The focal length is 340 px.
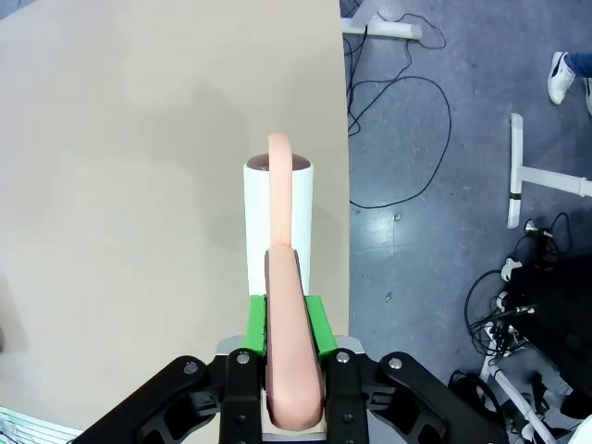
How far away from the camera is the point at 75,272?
31.7 cm

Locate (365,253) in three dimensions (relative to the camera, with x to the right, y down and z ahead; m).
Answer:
(0.245, 0.092, 1.184)

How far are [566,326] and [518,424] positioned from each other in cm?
92.8

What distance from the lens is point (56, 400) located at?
362 millimetres

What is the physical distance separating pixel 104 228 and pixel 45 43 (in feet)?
0.736

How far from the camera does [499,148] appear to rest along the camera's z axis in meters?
1.118

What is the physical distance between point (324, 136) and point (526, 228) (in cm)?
131.7

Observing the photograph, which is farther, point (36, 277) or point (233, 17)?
point (36, 277)

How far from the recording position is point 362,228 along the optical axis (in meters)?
1.161

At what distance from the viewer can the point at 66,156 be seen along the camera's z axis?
28.6 centimetres

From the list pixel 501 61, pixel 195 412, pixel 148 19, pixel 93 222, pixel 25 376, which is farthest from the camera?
pixel 501 61

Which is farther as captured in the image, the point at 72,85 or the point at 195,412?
the point at 72,85

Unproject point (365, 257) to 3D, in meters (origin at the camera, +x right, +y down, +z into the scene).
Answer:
(0.246, 0.106, 1.187)

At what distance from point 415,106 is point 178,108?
0.993 m

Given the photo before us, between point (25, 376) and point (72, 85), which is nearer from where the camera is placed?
point (72, 85)

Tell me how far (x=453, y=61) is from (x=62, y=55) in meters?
1.209

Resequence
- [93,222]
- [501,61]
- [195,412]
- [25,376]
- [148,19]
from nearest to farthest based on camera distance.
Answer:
[195,412], [148,19], [93,222], [25,376], [501,61]

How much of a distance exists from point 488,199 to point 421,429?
1.298 metres

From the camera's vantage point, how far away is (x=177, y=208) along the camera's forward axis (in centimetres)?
30.8

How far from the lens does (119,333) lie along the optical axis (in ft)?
1.108

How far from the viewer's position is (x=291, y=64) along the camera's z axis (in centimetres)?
28.3

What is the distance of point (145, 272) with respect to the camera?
322mm

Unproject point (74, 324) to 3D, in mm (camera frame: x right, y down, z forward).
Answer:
(-271, 117, 332)
